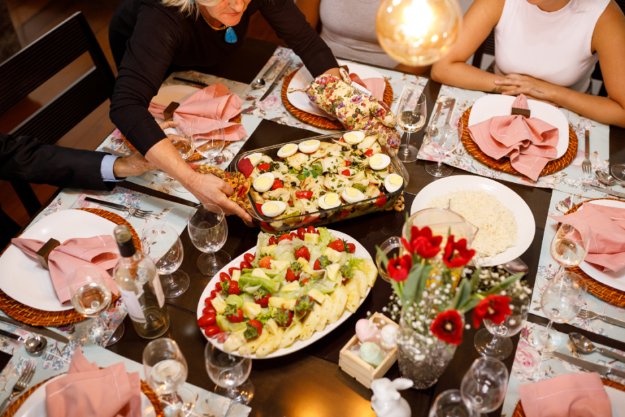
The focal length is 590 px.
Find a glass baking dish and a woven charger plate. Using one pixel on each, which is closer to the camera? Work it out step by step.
Glass baking dish: at (330, 212), depth: about 137.4 cm
Woven charger plate: at (506, 161), depth: about 158.2 cm
Compare the depths: 137.4 < 158.2
Closer: glass baking dish
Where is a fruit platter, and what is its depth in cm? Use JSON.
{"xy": [285, 292], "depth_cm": 122.2}
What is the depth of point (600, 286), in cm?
130.5
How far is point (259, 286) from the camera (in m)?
1.23
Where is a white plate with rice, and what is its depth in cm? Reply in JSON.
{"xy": [481, 214], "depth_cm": 141.6}
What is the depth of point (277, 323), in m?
1.19
